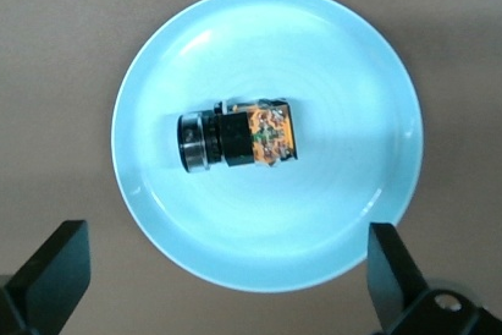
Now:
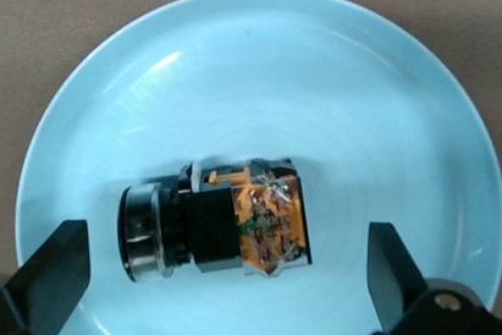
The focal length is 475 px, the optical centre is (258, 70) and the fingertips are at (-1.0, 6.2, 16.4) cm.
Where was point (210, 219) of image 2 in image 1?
[234, 132]
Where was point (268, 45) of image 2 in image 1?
[270, 24]
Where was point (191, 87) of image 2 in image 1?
[219, 52]
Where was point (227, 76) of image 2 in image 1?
[243, 44]
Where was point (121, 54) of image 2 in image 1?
[174, 32]
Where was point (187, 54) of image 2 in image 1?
[217, 31]
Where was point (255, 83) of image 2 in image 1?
[262, 49]
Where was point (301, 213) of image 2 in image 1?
[290, 128]
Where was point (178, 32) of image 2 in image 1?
[211, 16]
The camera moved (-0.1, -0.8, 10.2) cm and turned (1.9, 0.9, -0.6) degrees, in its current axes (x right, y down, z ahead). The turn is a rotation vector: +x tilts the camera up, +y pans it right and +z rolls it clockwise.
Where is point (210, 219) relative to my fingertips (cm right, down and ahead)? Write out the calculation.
In image 1: (234, 132)
Lens distortion: small
With the camera's turn undone = (234, 132) rotated by (-1.9, -0.9, 0.6) degrees = (226, 148)
Disparity in y = 148 - 219 = -71 px
Pixels from centre = 148 - 70 = 78 px
Depth = (focal length * move down - pixels from centre * move ahead) / disparity = (475 * (-0.8) - 78 * 10.2) / (-71) = (-380 - 795.6) / (-71) = -1175.6 / (-71) = 16.6 cm
Right of the camera = (x - centre x) * depth / focal length = (210 - 258) * 16.6 / 475 = -1.7 cm
Down from the camera = (y - centre y) * depth / focal length = (219 - 70) * 16.6 / 475 = 5.2 cm
From the fingertips = (right, down, depth) - fingertips = (-1.7, 5.2, 16.6) - (-1.0, 6.2, 16.4) = (-0.7, -1.0, 0.2) cm
Is that point where the fingertips would close? yes
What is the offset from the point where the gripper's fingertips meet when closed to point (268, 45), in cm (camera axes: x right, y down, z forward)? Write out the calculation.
In image 1: (270, 24)
Lens distortion: small
With the camera's turn undone = (270, 24) rotated by (-1.9, -0.9, 0.6) degrees = (263, 40)
Disparity in x = 263 - 268 = -5 px, too small to triangulate
Depth ~ 18.4 cm
Right of the camera = (x - centre x) * depth / focal length = (268 - 258) * 18.4 / 475 = 0.4 cm
Down from the camera = (y - centre y) * depth / focal length = (45 - 70) * 18.4 / 475 = -1.0 cm
From the fingertips = (right, down, depth) - fingertips = (0.4, -1.0, 18.4) - (-1.0, 6.2, 16.4) = (1.4, -7.2, 2.0) cm
Is that point where the fingertips would close? no
